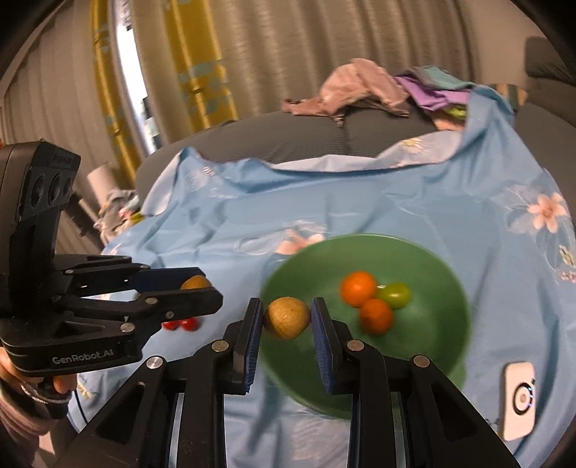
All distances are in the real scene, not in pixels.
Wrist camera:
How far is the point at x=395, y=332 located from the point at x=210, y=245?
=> About 33.2 cm, straight-line.
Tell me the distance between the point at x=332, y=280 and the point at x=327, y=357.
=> About 20.9 cm, straight-line.
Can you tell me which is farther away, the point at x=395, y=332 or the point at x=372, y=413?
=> Farther: the point at x=395, y=332
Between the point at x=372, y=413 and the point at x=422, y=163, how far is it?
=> About 56.6 cm.
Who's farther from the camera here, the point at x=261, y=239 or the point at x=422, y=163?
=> I'd go with the point at x=422, y=163.
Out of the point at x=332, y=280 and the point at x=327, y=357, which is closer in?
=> the point at x=327, y=357
